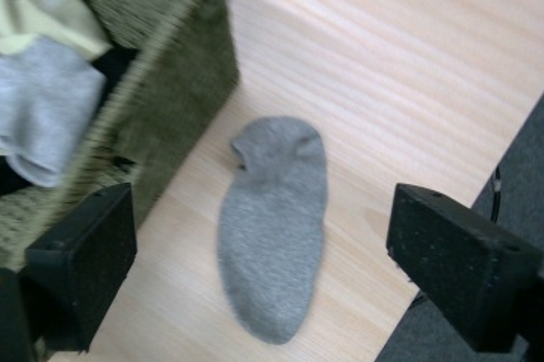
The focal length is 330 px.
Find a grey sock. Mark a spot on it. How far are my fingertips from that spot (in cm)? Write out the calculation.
Where the fingertips would meet: at (259, 200), depth ~ 11.2 cm
Grey sock: at (274, 223), depth ~ 23.7 cm
Ahead = object depth - fingertip depth = 23.7 - 11.2 = 12.5 cm
Right of the fingertips ~ 2.0 cm
Down from the fingertips ~ 2.5 cm
Total distance = sqrt(ahead**2 + right**2 + down**2) = sqrt(12.5**2 + 2.0**2 + 2.5**2) = 12.9 cm
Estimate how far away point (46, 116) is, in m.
0.201
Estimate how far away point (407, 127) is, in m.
0.230
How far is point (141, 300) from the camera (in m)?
0.248
